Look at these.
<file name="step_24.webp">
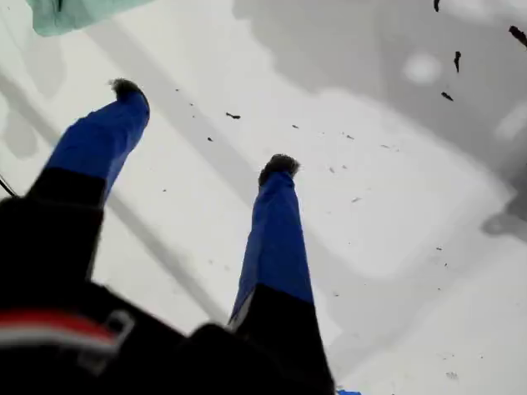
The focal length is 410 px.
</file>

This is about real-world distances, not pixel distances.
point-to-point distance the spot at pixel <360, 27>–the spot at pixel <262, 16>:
1.9 inches
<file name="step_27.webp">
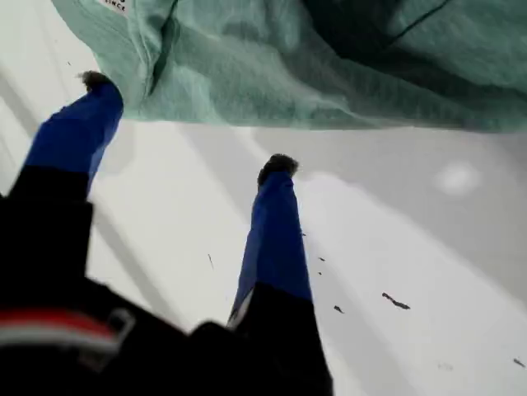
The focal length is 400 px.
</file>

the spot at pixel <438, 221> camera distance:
6.0 inches
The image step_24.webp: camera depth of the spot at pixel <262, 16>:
7.9 inches
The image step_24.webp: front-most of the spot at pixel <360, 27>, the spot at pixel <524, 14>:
The spot at pixel <524, 14>
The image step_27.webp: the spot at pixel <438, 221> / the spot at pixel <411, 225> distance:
0.4 inches
